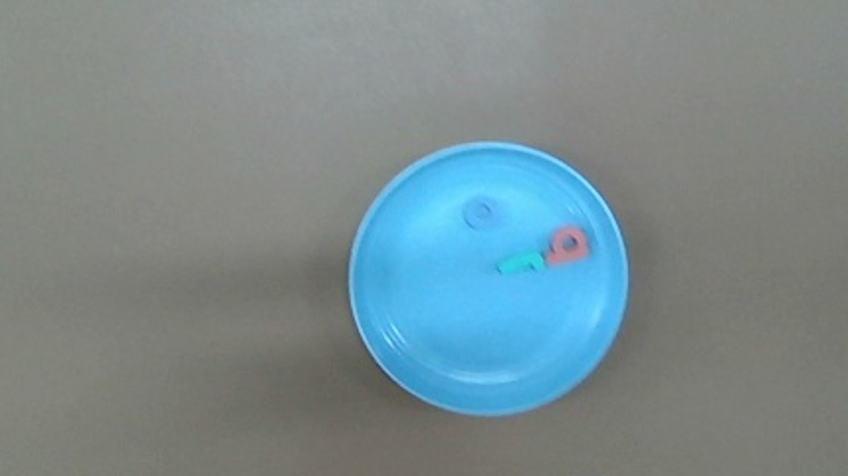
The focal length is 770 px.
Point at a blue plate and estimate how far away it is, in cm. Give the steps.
Location: (490, 262)
Endpoints: (349, 278), (627, 278)
Span in the image = 627 - 349 = 278 px
Actual span ≈ 19.6 cm
Distance = focal length · actual span / span in the image = 770 · 19.6 / 278 = 54.3 cm
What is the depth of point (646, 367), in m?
0.579
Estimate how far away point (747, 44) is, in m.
0.548
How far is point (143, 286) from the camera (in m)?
0.568
